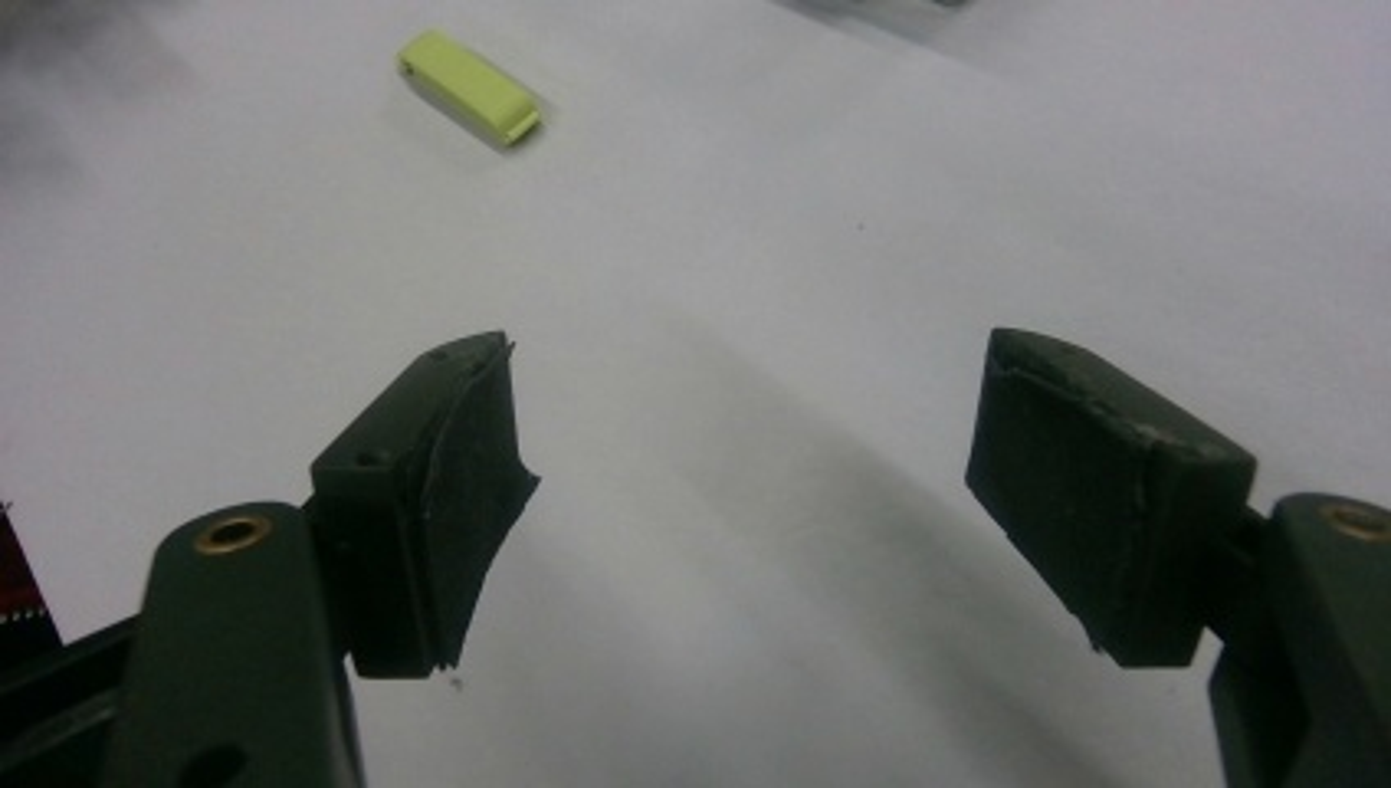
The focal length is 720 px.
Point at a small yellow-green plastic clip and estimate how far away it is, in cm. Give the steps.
Position in the image: (451, 73)
Edges: (453, 110), (485, 64)
Apparent size = sqrt((485 - 453)^2 + (110 - 64)^2) = 56 px
Actual size: about 1.6 cm
Distance from the camera = focal length * actual size / apparent size = 720 * 1.6 / 56 = 20.6 cm
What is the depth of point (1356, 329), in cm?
12.5
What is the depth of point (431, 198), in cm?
19.6
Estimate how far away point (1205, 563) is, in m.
0.071
